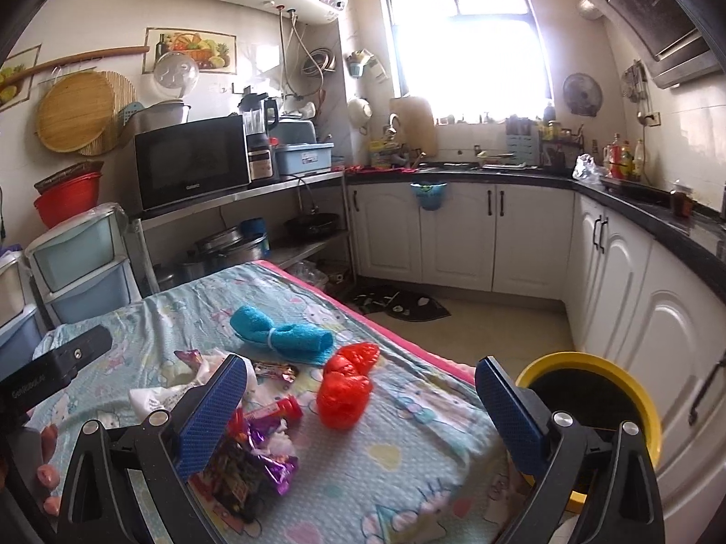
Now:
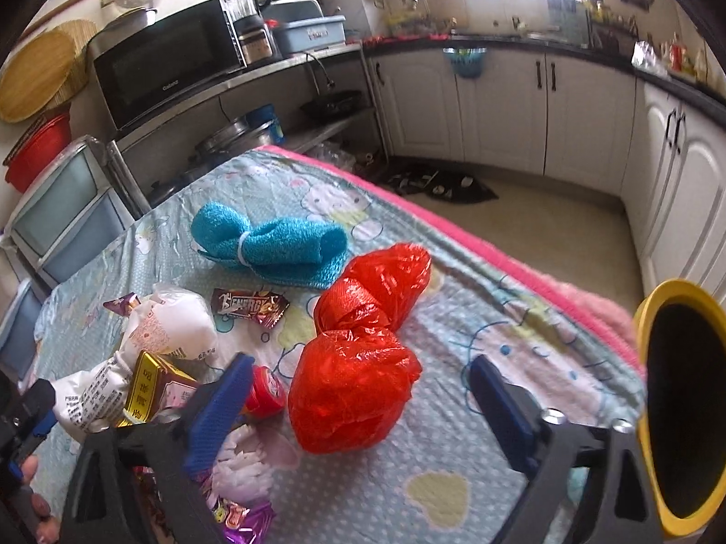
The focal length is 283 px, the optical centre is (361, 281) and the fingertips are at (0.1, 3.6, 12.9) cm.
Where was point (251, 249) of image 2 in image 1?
[277, 338]
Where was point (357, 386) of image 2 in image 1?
[346, 389]
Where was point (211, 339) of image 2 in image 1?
[254, 384]
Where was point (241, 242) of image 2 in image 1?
[270, 334]
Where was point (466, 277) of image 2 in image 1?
[399, 361]
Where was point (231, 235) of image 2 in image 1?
[263, 328]
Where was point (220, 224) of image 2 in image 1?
[256, 320]
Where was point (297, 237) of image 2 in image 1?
[308, 335]
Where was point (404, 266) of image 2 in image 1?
[366, 350]
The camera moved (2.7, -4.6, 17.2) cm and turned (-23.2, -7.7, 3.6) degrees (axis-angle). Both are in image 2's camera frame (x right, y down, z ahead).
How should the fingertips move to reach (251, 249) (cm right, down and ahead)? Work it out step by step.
In image 1: (277, 338)
Lens distortion: small
Without the rotation = (277, 338) rotated by (23.2, 7.7, -3.6) degrees = (318, 226)
Parallax in x = 318 - 251 = 67 px
Pixels from centre = 318 - 361 = -43 px
Depth = (focal length * move right - pixels from centre * move ahead) / parallax = (283 * 2.7 - (-43) * 17.2) / 67 = (764.1 - (-739.6)) / 67 = 1503.7 / 67 = 22.4 cm
Right of the camera ~ -9.2 cm
Down from the camera ~ -2.7 cm
From the fingertips = (right, down, depth) - fingertips = (-9.2, -2.7, 22.4) - (0.1, 3.6, 12.9) = (-9.3, -6.3, 9.5) cm
Would the fingertips close on that exact spot? no
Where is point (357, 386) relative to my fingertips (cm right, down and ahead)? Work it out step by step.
In image 1: (346, 389)
Lens distortion: small
Without the rotation = (346, 389) rotated by (23.2, 7.7, -3.6) degrees = (387, 269)
Parallax in y = 269 - 386 = -117 px
Pixels from centre = 269 - 281 = -12 px
Depth = (focal length * move down - pixels from centre * move ahead) / parallax = (283 * (-4.6) - (-12) * 17.2) / (-117) = (-1301.8 - (-206.4)) / (-117) = -1095.4 / (-117) = 9.4 cm
Right of the camera ~ -0.1 cm
Down from the camera ~ 3.7 cm
From the fingertips = (right, down, depth) - fingertips = (-0.1, 3.7, 9.4) - (0.1, 3.6, 12.9) = (-0.2, 0.1, -3.5) cm
Would the fingertips close on that exact spot? maybe
